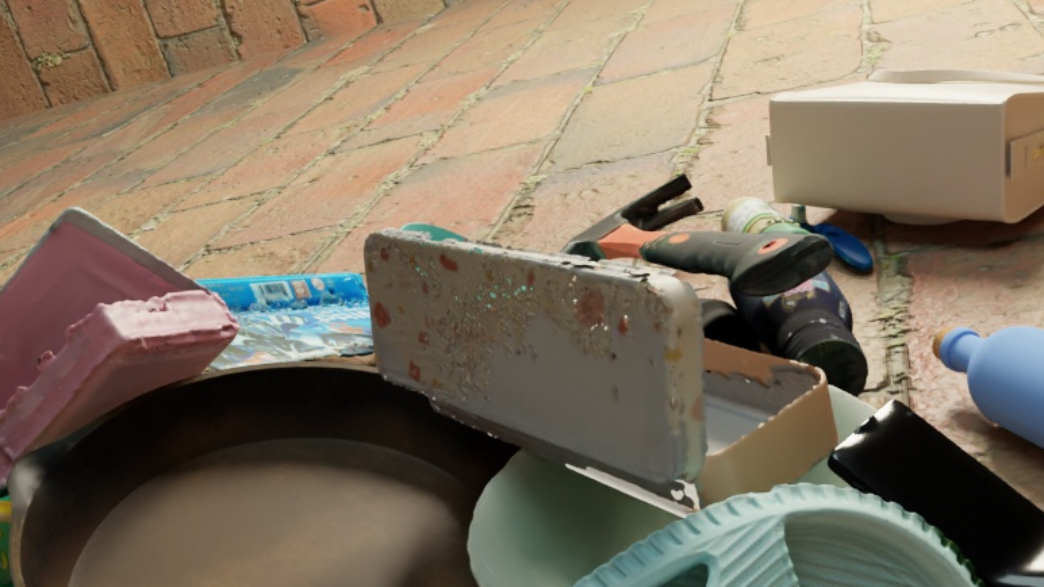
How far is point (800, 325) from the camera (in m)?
0.66
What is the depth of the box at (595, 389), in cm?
52.2
